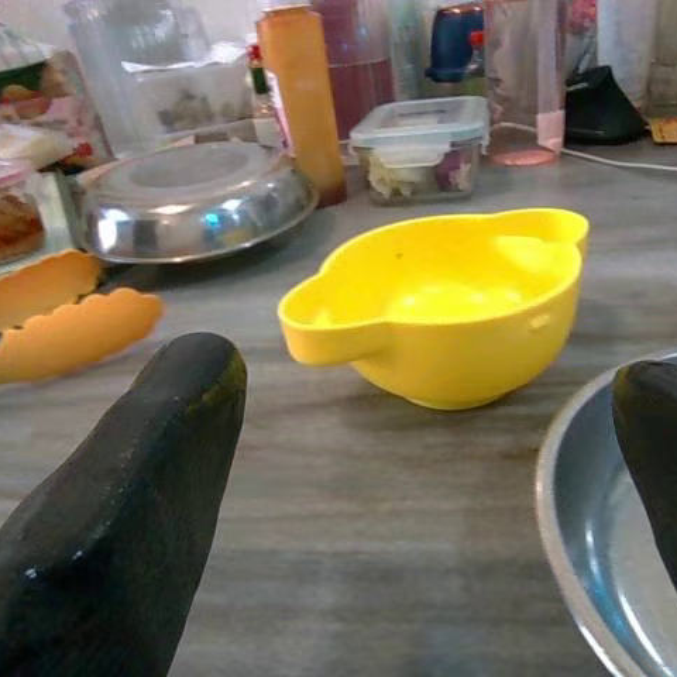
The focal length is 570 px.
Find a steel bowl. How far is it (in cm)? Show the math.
Location: (205, 200)
Edges: (80, 221), (311, 184)
Size in the image = sqrt((311 - 80)**2 + (221 - 184)**2) = 234 px
True size ~ 16.7 cm
Distance = focal length * true size / size in the image = 570 * 16.7 / 234 = 40.7 cm
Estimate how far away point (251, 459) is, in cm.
22.9
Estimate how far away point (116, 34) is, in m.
0.703
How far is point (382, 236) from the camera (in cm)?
27.4
